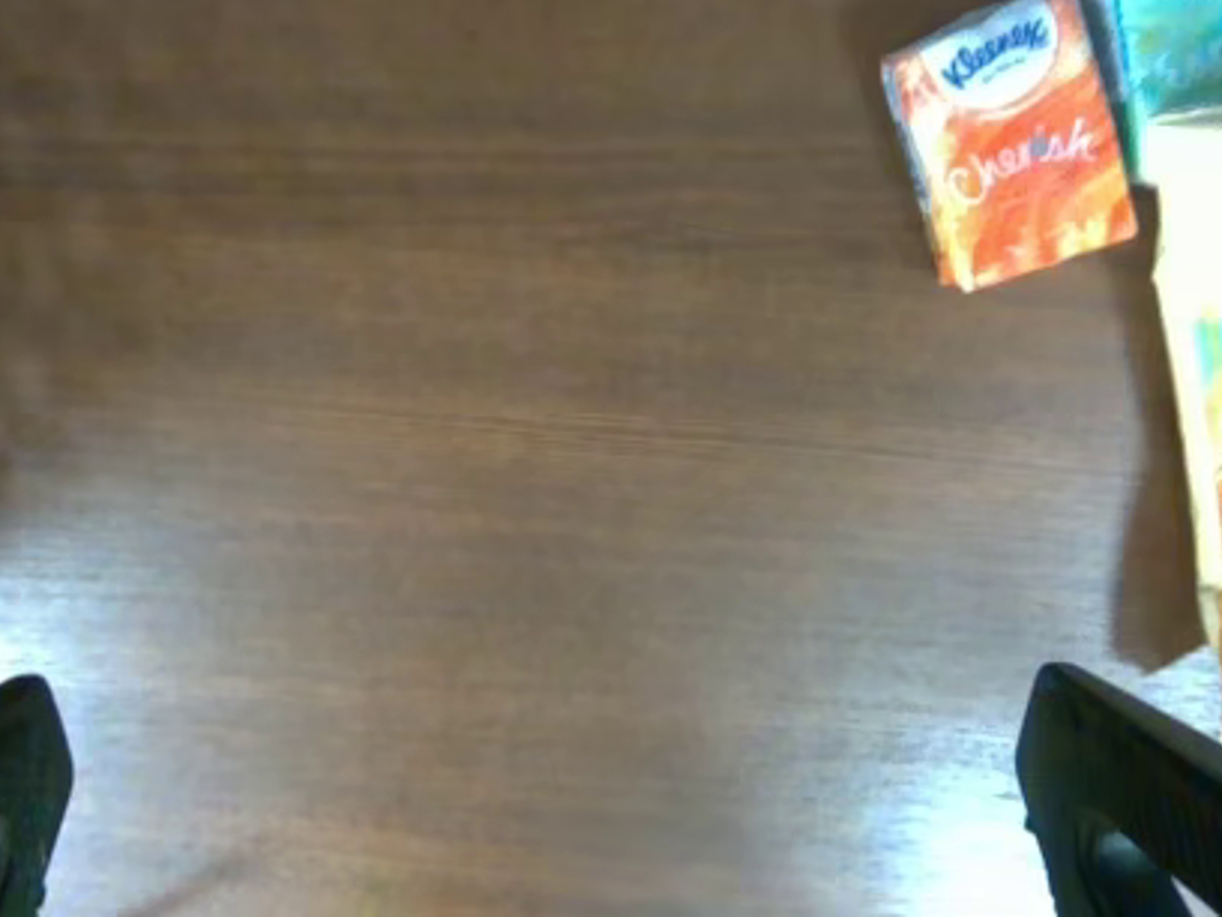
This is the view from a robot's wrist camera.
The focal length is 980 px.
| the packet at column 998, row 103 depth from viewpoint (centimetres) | 28 |
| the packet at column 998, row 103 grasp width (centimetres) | 6 |
